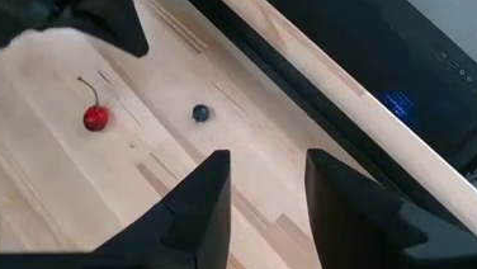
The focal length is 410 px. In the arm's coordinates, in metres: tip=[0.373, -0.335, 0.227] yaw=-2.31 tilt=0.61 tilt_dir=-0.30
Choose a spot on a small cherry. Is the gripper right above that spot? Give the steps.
Small cherry: pixel (97, 114)
Spot straight below the gripper: (328, 172)
Offset right in the image ≈ -0.204 m
Offset up in the image ≈ 0.051 m
Image right, in the arm's axes = (cos(yaw), sin(yaw)) = (cos(-2.31), sin(-2.31)) = (-0.674, -0.739)
Image up, in the arm's axes = (-sin(yaw), cos(yaw)) = (0.739, -0.674)
Move = offset right × image right + offset up × image up = -0.204 × (-0.674, -0.739) + 0.051 × (0.739, -0.674) = (0.175, 0.116) m
Goal = tip + move = (0.373, -0.335) + (0.175, 0.116) = (0.548, -0.219) m
Distance to move = √(0.175² + 0.116²) = 0.210 m
Lined up (within 0.02 m)? 0.210 ≥ 0.02, so no
